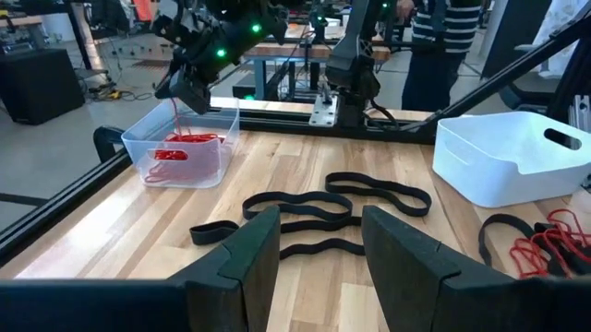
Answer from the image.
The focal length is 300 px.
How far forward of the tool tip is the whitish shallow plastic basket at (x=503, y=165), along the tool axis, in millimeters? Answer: approx. 251 mm
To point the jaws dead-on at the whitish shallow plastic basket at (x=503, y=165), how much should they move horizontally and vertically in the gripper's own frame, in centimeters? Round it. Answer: right 24 cm, then down 7 cm
